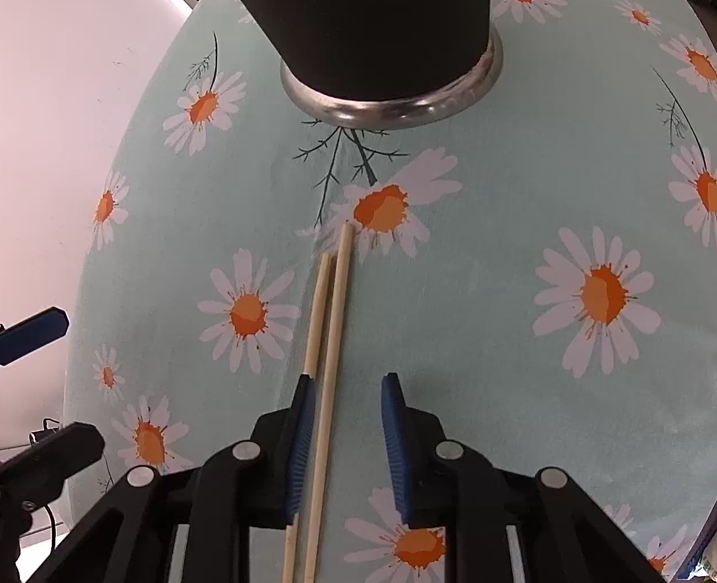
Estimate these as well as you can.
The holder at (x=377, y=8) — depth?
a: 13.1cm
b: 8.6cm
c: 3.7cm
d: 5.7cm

b: 8.6cm

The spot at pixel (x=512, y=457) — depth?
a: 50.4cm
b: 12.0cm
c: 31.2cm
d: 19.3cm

b: 12.0cm

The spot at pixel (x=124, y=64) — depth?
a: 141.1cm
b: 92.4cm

b: 92.4cm

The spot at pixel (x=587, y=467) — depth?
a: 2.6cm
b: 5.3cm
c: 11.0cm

c: 11.0cm

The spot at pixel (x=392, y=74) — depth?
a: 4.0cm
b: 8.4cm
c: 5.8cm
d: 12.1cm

d: 12.1cm

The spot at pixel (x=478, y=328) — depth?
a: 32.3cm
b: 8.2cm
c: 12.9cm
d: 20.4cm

c: 12.9cm

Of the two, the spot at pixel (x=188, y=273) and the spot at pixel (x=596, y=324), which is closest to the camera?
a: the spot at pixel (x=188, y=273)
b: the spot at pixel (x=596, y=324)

b: the spot at pixel (x=596, y=324)

